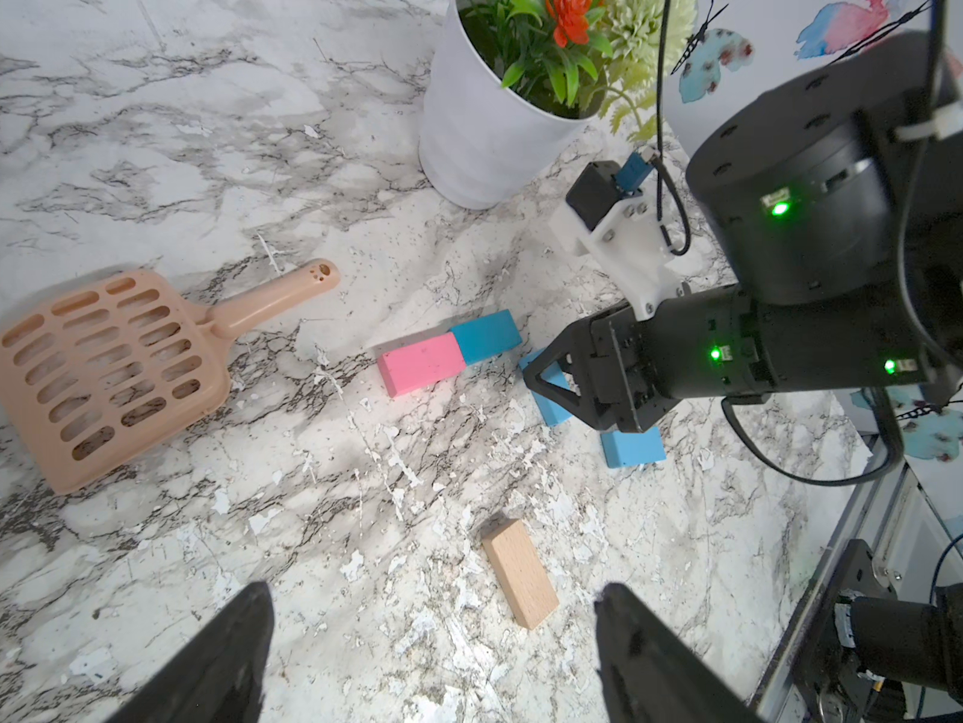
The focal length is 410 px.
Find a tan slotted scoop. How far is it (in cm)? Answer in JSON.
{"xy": [99, 370], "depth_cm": 20.8}
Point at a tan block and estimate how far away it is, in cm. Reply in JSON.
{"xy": [522, 573], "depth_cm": 27.4}
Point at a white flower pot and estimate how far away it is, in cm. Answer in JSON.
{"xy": [487, 138], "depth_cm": 28.9}
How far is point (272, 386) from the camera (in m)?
0.262
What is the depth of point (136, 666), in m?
0.199
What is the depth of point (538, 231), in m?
0.402
